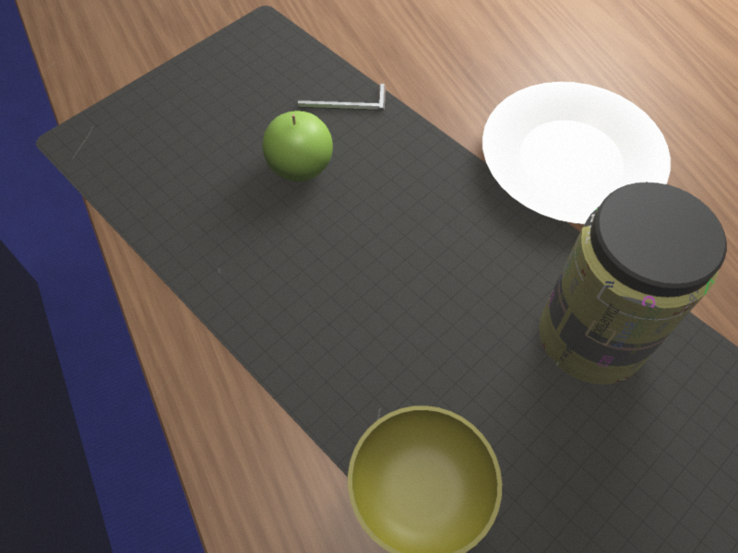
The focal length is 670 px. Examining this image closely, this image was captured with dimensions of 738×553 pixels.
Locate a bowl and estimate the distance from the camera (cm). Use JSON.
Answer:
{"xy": [424, 482], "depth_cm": 46.8}

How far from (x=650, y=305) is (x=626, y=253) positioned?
0.114 feet

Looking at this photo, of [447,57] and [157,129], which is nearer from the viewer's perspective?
[157,129]

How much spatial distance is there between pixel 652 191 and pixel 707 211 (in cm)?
3.4

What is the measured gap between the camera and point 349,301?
21.49 inches

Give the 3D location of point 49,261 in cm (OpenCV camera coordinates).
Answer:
(-71.8, -3.4, 149.9)

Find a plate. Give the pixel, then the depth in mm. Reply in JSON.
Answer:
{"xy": [571, 147], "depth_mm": 624}

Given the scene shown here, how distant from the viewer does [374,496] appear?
46.1cm

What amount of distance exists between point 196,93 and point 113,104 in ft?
0.267

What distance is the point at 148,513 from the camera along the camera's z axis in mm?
1221

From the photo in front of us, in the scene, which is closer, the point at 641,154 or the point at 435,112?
the point at 641,154

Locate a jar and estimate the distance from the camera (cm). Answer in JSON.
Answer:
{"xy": [631, 280], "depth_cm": 39.0}

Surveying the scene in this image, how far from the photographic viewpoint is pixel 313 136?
568 millimetres

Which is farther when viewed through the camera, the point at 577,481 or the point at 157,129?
the point at 157,129

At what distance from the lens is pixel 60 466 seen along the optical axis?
110.4 cm

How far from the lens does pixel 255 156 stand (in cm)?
62.5

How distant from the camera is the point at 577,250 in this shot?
42.8 cm

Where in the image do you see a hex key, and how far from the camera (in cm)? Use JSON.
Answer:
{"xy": [349, 105], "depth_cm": 65.0}

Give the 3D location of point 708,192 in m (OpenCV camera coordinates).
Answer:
(0.307, -0.076, 0.603)

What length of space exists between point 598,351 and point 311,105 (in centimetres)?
36.1

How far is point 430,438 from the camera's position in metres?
0.480
